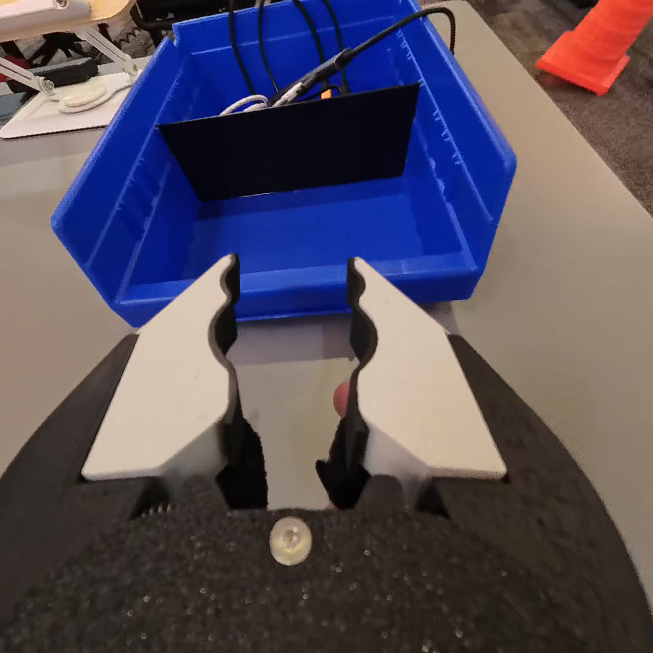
I'd like the distance from the camera to the orange cone seen at (626, 3).
Answer:
126.5 cm
How far does the camera sit from the blue bin seen at (130, 191)?
Answer:
21.2 cm
Estimate the camera's range to the spot at (320, 246).
Answer:
27.0 cm
Guess how far the spot at (565, 226) is from the lens.
Answer:
25.9 cm
How far is the spot at (396, 305) from where the picture was taken?
Answer:
10.5 cm
How far from the camera would you say the spot at (228, 188) is?
Answer:
29.9 cm
The spot at (547, 106) — depth?
Answer:
33.9 cm
Looking at this photo, what's the depth of the spot at (647, 191)?
Answer:
116.4 cm
